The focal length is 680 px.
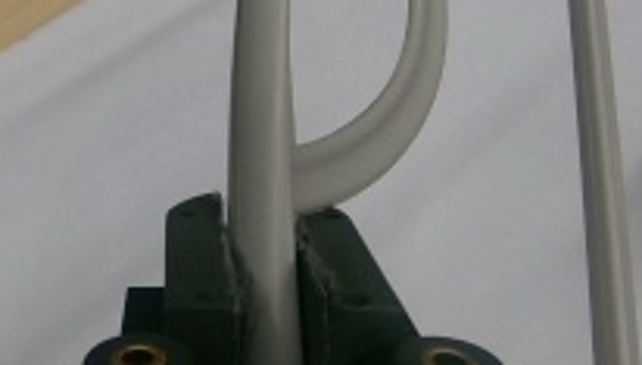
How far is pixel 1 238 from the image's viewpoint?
12.64 inches

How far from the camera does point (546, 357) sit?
335 millimetres

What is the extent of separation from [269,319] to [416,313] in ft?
0.87

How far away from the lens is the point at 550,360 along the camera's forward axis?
13.16 inches

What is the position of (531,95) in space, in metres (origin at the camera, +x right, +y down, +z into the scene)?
(0.122, -0.051, 0.435)

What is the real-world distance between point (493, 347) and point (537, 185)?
104 millimetres

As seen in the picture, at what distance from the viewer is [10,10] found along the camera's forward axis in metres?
0.45

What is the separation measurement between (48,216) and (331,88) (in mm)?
182

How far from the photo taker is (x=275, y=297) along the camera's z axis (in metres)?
0.08

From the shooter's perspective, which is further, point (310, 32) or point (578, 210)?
point (310, 32)

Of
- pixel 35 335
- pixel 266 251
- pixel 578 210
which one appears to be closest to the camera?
pixel 266 251

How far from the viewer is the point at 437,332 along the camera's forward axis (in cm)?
33.3

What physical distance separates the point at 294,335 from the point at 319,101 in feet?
1.09

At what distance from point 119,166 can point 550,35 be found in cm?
28.8

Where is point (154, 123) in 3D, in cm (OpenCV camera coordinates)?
(-9.6, -3.4, 38.0)

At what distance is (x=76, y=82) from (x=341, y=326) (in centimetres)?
35.5

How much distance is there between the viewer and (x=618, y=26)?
48.4cm

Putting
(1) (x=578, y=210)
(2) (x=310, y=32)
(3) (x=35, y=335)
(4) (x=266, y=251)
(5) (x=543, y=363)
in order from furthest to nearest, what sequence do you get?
(2) (x=310, y=32), (1) (x=578, y=210), (5) (x=543, y=363), (3) (x=35, y=335), (4) (x=266, y=251)

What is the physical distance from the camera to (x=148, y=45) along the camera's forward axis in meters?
0.41

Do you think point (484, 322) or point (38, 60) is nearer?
point (484, 322)

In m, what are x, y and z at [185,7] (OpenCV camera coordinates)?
(-0.089, -0.114, 0.439)

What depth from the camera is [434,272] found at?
13.86 inches

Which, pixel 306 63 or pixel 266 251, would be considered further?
pixel 306 63
